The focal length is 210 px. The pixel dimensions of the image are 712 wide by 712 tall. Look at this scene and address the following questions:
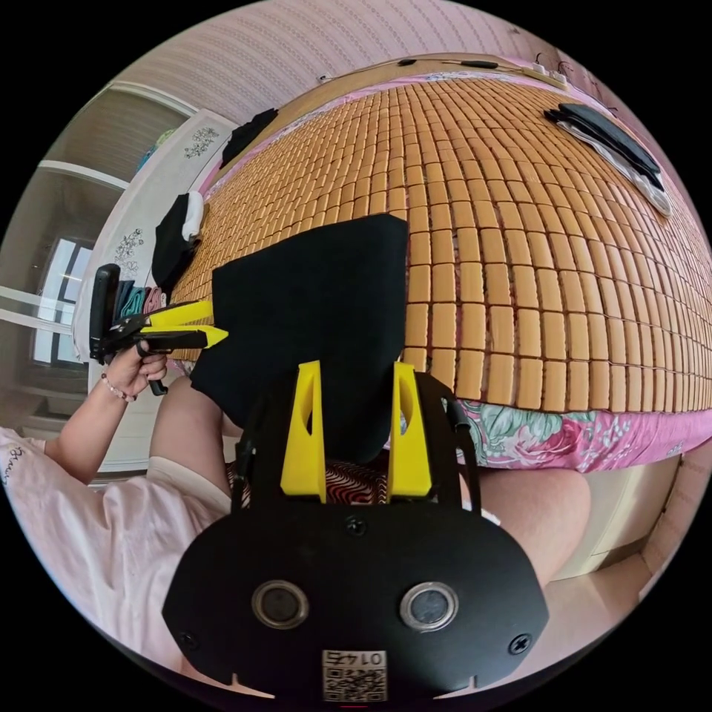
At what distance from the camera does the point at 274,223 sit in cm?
29.8

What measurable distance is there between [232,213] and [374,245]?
20.99 inches

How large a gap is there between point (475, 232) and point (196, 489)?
1.647 ft

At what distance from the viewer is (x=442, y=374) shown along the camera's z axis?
0.513 ft

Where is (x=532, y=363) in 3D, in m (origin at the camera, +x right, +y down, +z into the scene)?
(0.131, 0.000, 0.124)

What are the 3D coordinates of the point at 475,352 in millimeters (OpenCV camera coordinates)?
(90, -8, 146)

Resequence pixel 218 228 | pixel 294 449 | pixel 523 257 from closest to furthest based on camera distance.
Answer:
pixel 294 449 < pixel 523 257 < pixel 218 228

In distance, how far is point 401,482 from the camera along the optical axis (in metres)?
0.060

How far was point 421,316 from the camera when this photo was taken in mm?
168

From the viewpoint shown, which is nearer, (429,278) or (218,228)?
(429,278)

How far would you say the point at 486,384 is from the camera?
14.0 cm

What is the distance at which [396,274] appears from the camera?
15.8 centimetres

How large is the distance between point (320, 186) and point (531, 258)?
0.316 meters

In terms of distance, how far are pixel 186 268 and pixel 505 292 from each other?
85.8 cm

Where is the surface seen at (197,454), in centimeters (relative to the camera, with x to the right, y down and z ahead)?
(-29.7, 16.8, 29.5)

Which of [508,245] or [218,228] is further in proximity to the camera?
[218,228]

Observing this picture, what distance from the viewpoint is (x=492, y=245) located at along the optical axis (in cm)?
14.3

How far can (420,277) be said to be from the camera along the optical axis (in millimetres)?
172

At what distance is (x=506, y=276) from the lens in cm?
13.7

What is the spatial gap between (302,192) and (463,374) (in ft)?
1.234

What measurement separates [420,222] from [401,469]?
215 mm

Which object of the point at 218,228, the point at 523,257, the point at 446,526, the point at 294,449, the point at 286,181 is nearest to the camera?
the point at 446,526

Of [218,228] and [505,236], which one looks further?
[218,228]
